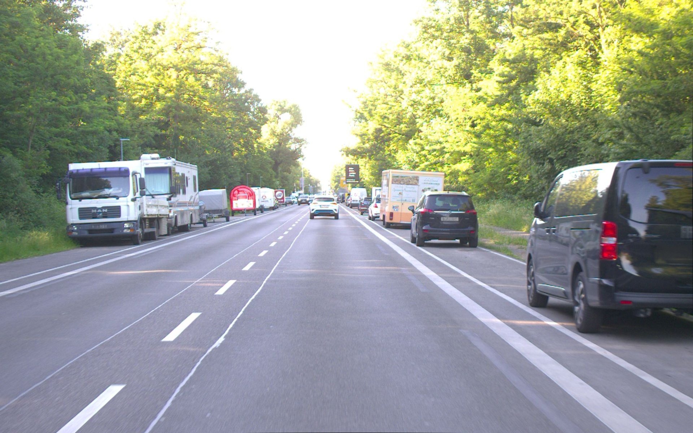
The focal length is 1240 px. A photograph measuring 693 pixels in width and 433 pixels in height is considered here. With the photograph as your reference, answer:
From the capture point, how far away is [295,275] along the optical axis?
2316 cm

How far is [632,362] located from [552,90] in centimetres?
3966

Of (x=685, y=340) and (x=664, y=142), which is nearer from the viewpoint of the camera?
(x=685, y=340)

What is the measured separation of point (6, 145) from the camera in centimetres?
5495

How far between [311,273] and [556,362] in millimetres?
12624

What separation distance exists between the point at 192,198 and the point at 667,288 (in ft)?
137

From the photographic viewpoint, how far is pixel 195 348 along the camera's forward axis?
40.4 ft

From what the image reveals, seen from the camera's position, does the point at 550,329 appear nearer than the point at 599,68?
Yes

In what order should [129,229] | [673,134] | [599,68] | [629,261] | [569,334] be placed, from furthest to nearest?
1. [599,68]
2. [129,229]
3. [673,134]
4. [569,334]
5. [629,261]

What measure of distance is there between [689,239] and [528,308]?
4467 millimetres

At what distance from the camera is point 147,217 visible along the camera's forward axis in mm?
40616

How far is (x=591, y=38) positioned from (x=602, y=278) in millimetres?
41911

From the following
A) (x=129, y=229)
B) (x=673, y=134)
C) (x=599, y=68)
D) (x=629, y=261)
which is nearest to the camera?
(x=629, y=261)

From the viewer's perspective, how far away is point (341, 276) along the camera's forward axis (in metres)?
22.6

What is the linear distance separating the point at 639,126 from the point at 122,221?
54.6 ft

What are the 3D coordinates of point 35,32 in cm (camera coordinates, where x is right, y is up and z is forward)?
(-1467, 847, 5877)

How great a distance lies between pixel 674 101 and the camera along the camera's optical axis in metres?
35.0

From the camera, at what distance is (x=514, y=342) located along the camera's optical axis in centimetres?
1285

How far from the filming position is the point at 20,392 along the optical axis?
9.62 m

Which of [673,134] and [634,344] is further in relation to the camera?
[673,134]

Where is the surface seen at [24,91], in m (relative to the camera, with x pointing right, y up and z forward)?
(-13.99, 5.22, 54.08)

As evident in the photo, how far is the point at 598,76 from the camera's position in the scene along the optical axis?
4811 centimetres

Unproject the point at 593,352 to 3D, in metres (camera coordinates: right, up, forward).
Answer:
(2.45, -1.37, 12.16)
